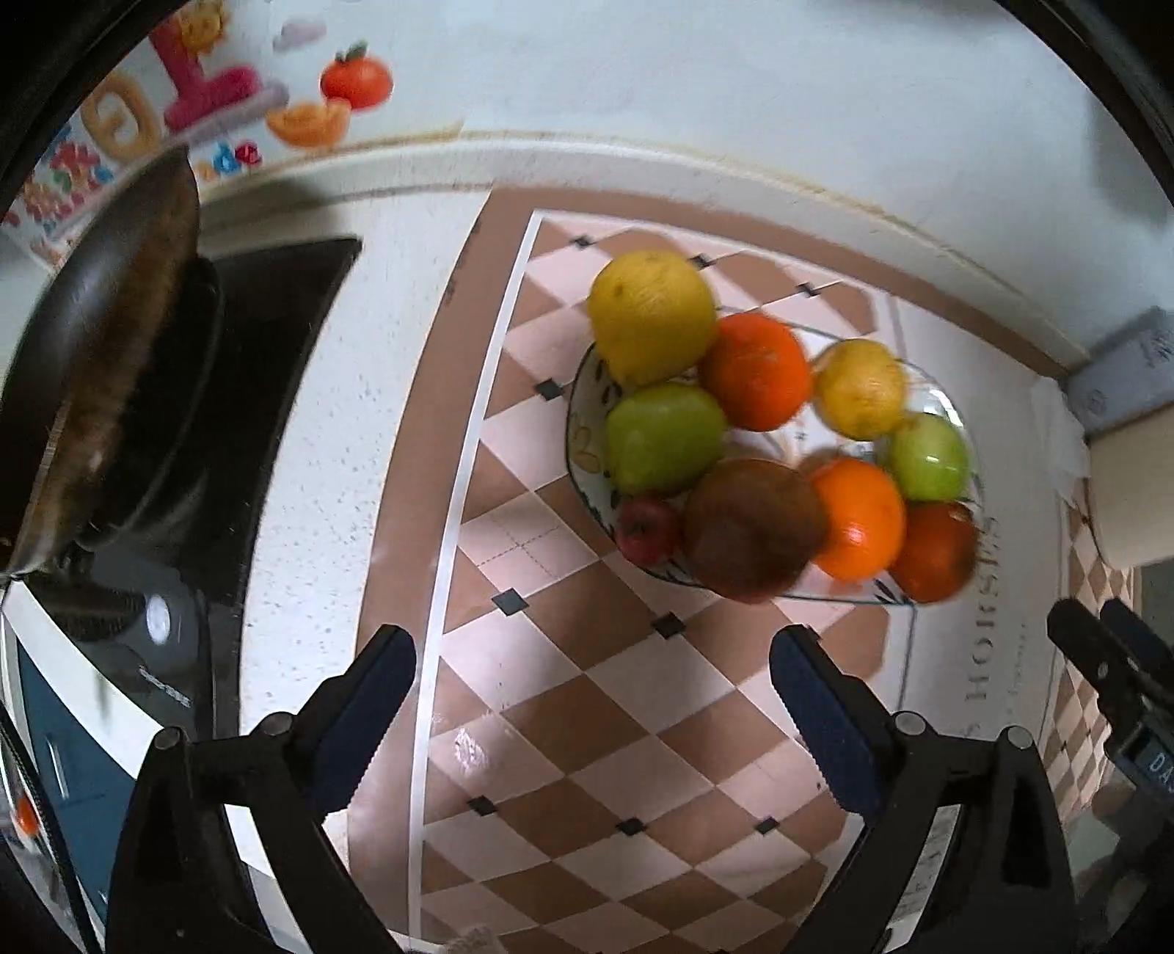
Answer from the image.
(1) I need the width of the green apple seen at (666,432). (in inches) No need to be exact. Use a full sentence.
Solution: The span of the green apple seen at (666,432) from edge to edge is 2 in.
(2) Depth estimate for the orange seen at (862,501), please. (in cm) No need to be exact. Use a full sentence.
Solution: The range from the camera to the orange seen at (862,501) is 18 cm.
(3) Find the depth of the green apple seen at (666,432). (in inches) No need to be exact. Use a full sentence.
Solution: The distance from the camera to the green apple seen at (666,432) is 7 in.
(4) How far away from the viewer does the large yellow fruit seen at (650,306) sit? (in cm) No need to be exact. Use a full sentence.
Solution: The large yellow fruit seen at (650,306) appears at a camera distance of 17 cm.
